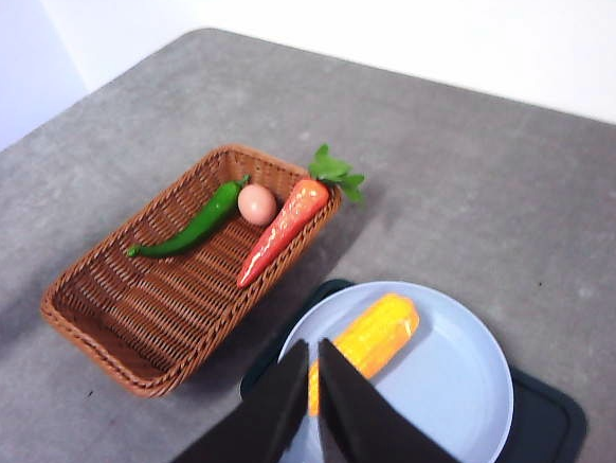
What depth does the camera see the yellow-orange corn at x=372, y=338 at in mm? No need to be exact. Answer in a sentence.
The z-distance from the camera to the yellow-orange corn at x=372, y=338 is 410 millimeters.

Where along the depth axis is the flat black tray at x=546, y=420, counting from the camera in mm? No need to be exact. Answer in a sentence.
In camera coordinates, the flat black tray at x=546, y=420 has a depth of 395 millimeters.

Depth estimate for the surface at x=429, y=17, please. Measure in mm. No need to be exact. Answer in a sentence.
The picture puts the surface at x=429, y=17 at a depth of 693 millimeters.

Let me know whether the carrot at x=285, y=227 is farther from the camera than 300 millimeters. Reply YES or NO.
YES

